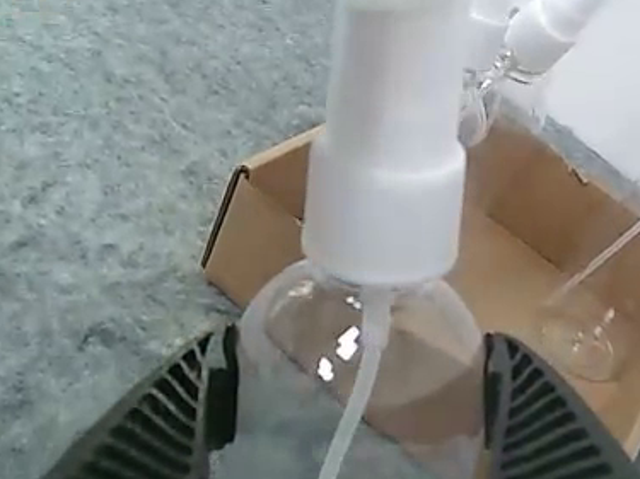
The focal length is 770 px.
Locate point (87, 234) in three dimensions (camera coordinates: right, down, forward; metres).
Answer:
(-0.084, -0.002, 0.290)

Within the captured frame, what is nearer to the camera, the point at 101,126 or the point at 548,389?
the point at 548,389

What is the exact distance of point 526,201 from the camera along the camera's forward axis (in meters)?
0.364

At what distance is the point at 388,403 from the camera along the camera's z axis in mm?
119

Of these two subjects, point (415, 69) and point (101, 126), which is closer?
point (415, 69)

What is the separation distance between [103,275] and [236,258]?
0.151ft

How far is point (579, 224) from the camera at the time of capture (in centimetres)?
35.2

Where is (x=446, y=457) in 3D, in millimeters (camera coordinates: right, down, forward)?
(20, 35, 126)

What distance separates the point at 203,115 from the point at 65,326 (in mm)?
140

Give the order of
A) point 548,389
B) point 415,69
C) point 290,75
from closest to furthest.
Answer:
point 415,69, point 548,389, point 290,75

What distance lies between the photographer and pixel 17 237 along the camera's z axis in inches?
10.95

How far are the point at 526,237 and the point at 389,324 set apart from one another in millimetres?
270

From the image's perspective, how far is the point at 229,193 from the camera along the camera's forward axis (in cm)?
27.3

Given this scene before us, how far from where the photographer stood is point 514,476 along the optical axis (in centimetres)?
9.8

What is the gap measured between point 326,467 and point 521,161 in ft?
0.851

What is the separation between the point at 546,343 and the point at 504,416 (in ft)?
0.762

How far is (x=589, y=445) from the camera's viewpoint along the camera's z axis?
0.098 metres

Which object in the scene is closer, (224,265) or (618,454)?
(618,454)

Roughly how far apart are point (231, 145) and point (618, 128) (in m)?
0.258

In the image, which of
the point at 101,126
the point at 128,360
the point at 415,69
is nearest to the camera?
the point at 415,69

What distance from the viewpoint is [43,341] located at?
25.2 cm

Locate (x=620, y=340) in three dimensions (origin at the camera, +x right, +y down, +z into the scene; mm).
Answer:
(135, 46, 341)

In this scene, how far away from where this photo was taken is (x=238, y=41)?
1.393 ft
